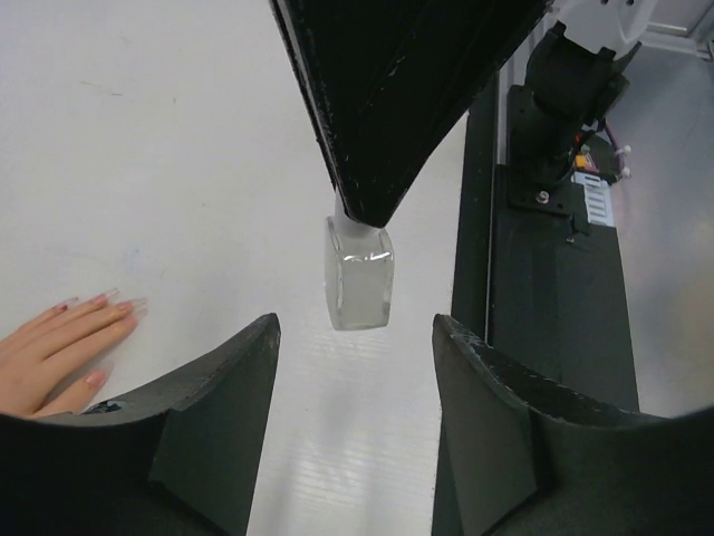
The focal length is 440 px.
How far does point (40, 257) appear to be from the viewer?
0.401 m

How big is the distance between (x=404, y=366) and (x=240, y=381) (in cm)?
28.5

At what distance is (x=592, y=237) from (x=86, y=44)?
650 millimetres

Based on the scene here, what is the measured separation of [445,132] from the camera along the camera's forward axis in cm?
12.5

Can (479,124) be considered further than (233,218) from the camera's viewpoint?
Yes

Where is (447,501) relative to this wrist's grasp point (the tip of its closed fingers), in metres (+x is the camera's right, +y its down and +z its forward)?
(0.069, 0.155, 0.180)

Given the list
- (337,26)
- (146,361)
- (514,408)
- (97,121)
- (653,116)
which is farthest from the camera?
(653,116)

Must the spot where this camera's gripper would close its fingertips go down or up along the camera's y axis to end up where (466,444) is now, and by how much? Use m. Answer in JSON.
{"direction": "down", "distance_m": 0.023}

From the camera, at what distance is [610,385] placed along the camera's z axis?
0.376 metres

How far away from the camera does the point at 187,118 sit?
1.635 feet

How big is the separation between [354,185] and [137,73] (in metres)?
0.532

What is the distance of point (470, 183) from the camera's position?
48.2 centimetres

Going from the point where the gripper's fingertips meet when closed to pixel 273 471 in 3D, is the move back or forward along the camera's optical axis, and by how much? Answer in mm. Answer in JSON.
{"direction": "forward", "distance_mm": 179}

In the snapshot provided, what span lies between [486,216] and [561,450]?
0.429m

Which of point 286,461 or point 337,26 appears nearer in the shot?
point 337,26

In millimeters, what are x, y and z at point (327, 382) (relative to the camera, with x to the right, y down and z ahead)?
(-27, 89, 365)

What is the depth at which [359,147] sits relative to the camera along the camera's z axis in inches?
4.77

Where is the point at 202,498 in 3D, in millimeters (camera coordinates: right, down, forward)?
(-29, 41, 80)

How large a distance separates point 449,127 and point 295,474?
291 millimetres

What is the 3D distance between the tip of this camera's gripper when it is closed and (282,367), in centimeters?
23.5

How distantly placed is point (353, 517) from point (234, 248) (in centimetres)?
25.5

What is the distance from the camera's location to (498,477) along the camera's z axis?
82 mm

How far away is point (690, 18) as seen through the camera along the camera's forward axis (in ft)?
2.095

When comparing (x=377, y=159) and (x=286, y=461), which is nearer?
(x=377, y=159)

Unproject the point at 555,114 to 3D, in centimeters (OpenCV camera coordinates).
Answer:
(19.6, -16.1, 43.6)

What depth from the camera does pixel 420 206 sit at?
1.512ft

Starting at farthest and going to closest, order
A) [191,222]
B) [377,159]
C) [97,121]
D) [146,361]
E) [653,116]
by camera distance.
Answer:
[653,116] > [97,121] > [191,222] > [146,361] > [377,159]
